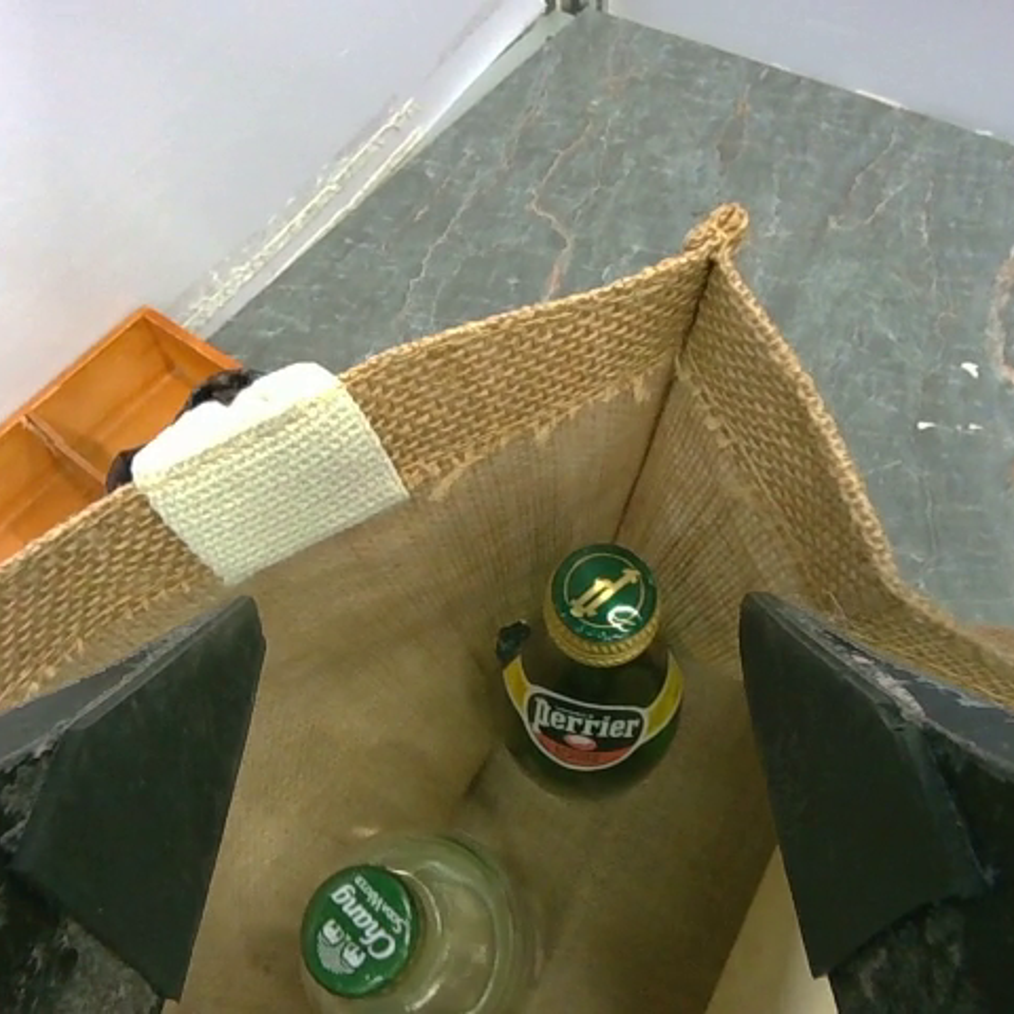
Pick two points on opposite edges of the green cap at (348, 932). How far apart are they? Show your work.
True span ≈ 2.6 cm
Endpoints: (301, 932), (417, 932)
Span in pixels = 417 - 301 = 116 px
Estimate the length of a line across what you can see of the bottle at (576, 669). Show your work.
True span ≈ 5.3 cm
Endpoints: (503, 675), (676, 663)
Span in pixels = √((676 - 503)² + (675 - 663)²) = 173 px
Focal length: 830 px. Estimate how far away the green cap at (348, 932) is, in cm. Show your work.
Depth = focal length × true span / span in pixels = 830 × 2.6 / 116 = 18.6 cm
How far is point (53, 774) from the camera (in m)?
0.081
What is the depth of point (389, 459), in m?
0.154
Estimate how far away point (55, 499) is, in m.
0.444
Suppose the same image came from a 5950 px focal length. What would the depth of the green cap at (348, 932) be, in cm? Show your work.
Depth = focal length × true span / span in pixels = 5950 × 2.6 / 116 = 133.4 cm
